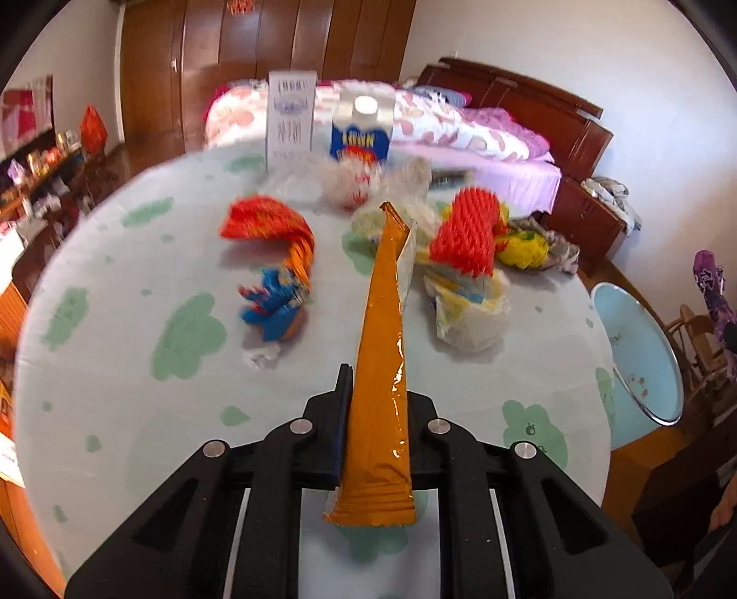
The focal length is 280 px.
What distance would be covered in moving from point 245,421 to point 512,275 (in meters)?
0.24

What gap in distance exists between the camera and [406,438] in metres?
0.07

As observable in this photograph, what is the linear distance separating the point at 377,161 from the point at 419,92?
83.37 inches

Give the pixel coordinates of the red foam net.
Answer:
[465,240]

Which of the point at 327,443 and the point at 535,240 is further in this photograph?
the point at 535,240

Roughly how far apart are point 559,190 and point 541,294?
187.8cm

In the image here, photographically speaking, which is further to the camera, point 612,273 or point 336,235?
point 612,273

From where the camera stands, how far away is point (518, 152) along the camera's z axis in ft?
4.00

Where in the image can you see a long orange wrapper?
(383, 350)

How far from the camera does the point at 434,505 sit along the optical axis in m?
0.10

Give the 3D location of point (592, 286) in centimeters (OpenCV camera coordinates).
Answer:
(144.8, -10.5, 141.8)

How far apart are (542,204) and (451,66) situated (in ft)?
6.08

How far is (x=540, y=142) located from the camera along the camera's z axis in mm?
1370

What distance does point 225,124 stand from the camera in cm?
73.9

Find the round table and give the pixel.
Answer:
[115,378]

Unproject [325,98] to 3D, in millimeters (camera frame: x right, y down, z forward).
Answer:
(-187, -893, 1003)

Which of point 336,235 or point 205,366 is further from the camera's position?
point 336,235

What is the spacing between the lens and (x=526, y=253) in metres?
0.22

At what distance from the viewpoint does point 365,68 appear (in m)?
2.64

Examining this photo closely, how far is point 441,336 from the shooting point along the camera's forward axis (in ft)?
0.56
